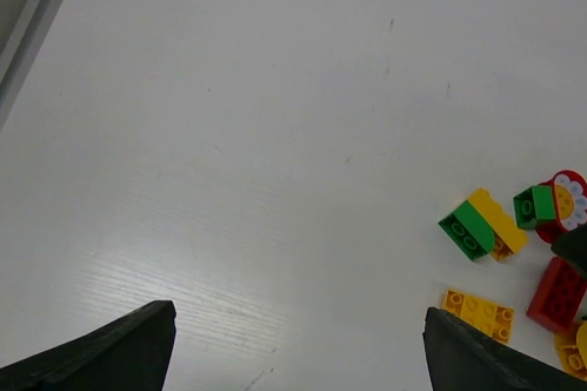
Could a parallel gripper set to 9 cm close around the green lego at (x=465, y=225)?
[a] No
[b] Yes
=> b
